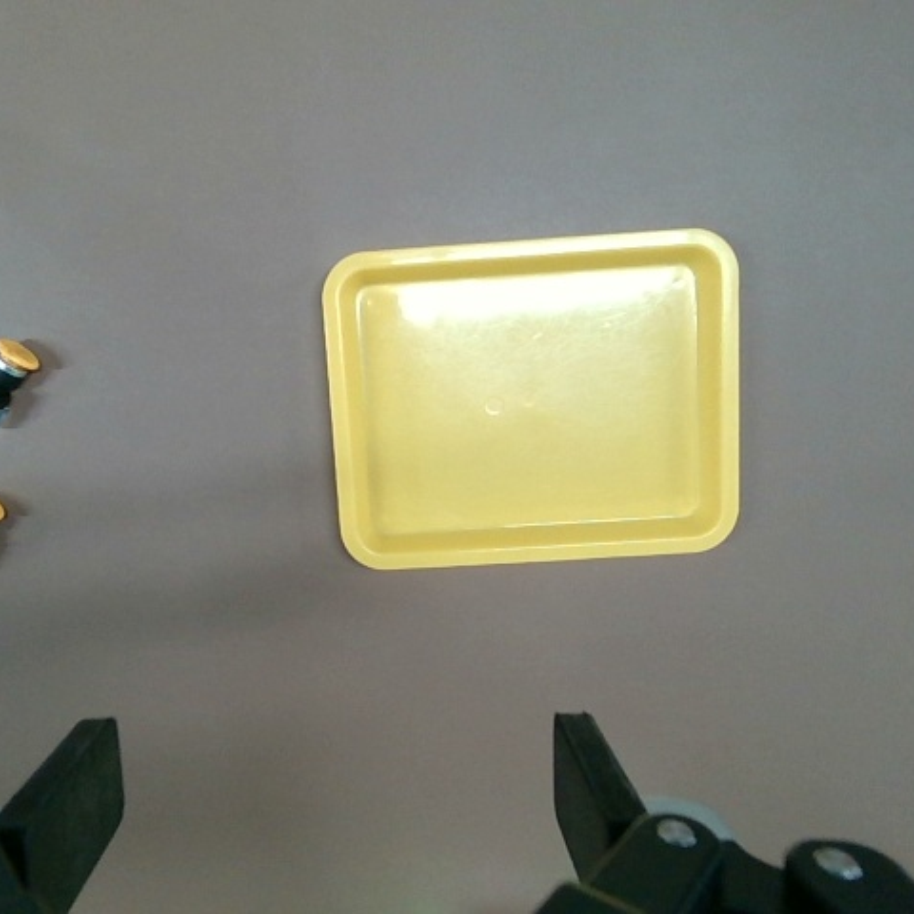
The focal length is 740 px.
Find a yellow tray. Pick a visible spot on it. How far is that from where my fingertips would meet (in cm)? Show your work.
Where the fingertips would meet: pixel (338, 728), depth ≈ 16.4 cm
Yellow tray: pixel (537, 391), depth ≈ 62.4 cm
Ahead = object depth − fingertip depth = 62.4 − 16.4 = 46.0 cm
Right of the fingertips ≈ 13.8 cm
Down from the fingertips ≈ -11.8 cm
Straight-line distance = √(ahead² + right² + down²) = √(46.0² + 13.8² + (-11.8)²) = 49.5 cm
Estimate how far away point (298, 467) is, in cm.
64.4
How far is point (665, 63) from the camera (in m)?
0.583
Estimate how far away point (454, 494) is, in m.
0.641
